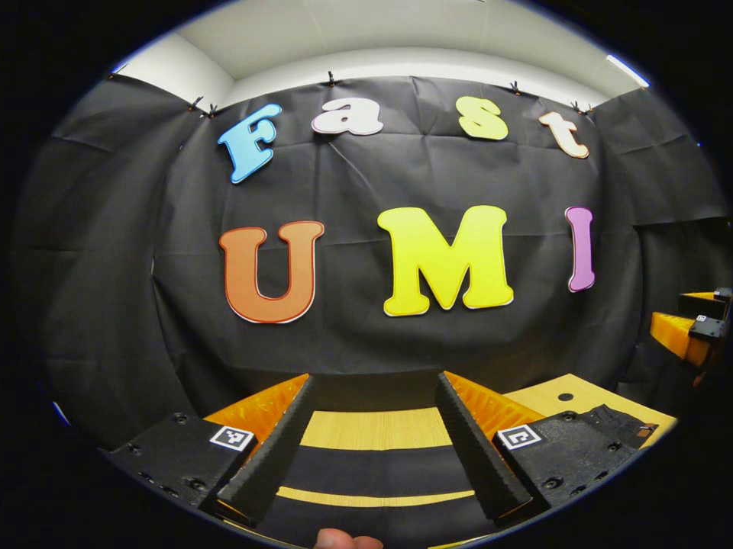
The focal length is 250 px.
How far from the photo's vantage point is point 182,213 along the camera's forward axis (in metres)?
0.574

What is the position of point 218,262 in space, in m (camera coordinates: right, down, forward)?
(-0.426, -0.041, 0.611)

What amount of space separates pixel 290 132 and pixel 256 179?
0.190 metres

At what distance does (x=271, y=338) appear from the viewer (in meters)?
0.605

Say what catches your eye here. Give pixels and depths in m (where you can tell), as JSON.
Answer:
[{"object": "wooden table", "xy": [558, 398], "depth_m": 0.420}, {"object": "dark jeans", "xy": [382, 473]}]

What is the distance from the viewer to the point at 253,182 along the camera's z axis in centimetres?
59.5

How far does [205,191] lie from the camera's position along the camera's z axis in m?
0.601

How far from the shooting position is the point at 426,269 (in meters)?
0.548

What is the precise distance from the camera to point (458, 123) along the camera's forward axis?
1.722 ft

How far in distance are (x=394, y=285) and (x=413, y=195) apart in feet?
0.811

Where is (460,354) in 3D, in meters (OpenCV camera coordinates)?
(0.241, 0.236, 0.564)

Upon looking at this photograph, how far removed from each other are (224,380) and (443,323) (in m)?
0.701

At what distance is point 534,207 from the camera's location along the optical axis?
0.489 metres

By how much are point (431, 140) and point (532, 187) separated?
0.989ft

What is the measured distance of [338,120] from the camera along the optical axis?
1.823 feet
